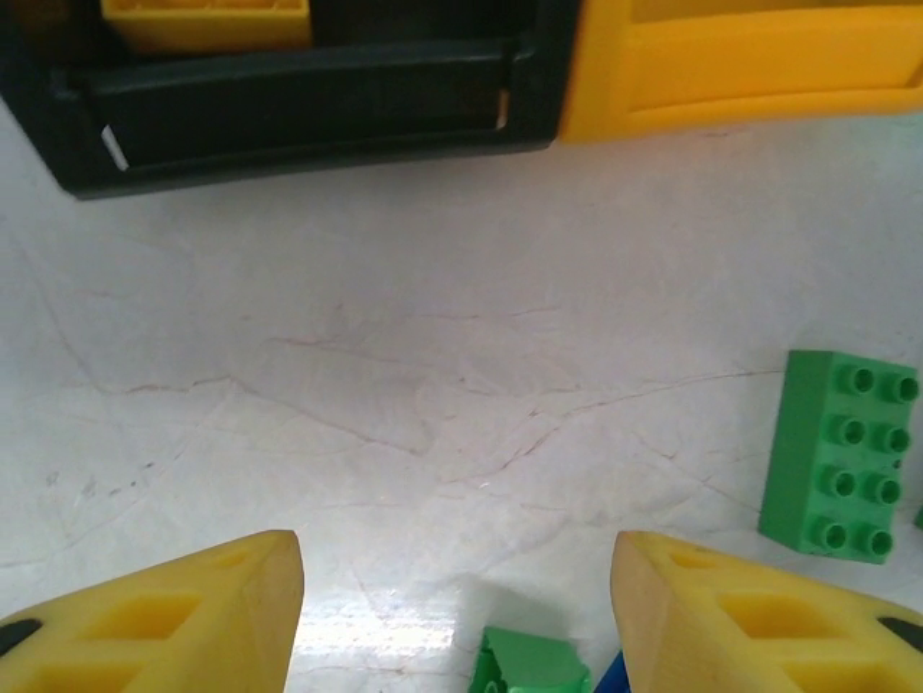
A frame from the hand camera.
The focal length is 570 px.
Someone sees this photo reflected in a mirror. Which half, right or left, should they look at to find the yellow brick at (209, 22)? Format: JSON
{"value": "right"}

If the goal is to get the black bin at (289, 101) farther from the photo's vertical midline, should I tap its left or right side? Format: JSON
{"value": "right"}

